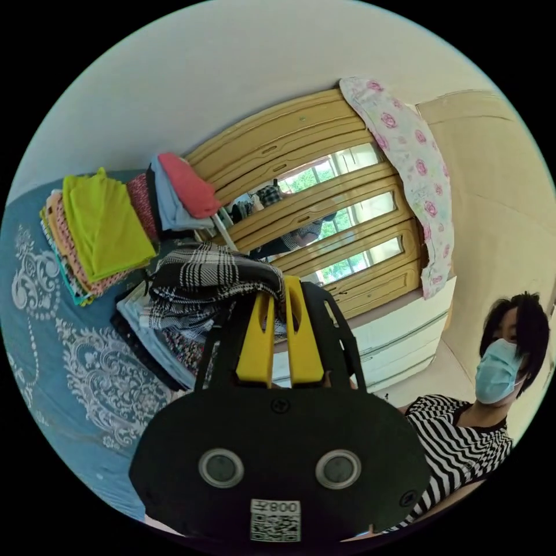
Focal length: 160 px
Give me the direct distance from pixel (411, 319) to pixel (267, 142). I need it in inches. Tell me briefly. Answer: In the real scene, pixel (411, 319) and pixel (267, 142) are separated by 70.6in, point to point.
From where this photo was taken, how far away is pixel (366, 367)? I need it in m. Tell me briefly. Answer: The estimated depth of pixel (366, 367) from the camera is 1.644m.
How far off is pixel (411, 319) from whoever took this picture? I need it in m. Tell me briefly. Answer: From the viewpoint of this photo, pixel (411, 319) is 1.246m away.
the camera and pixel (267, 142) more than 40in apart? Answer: no
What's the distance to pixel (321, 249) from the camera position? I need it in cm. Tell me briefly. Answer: Measured from the camera, pixel (321, 249) is 104.3cm away.
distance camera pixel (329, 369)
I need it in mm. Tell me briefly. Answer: Along the camera's viewing axis, pixel (329, 369) is 64mm out.
